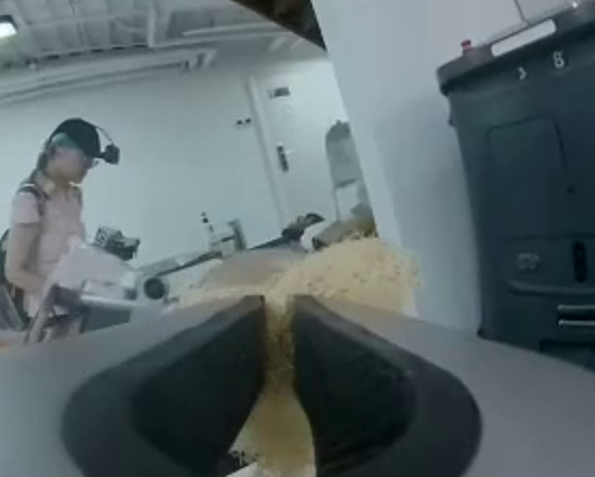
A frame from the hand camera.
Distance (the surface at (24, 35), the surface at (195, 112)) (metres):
1.87
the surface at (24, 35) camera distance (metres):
1.84
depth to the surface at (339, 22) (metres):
0.74
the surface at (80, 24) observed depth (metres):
2.01
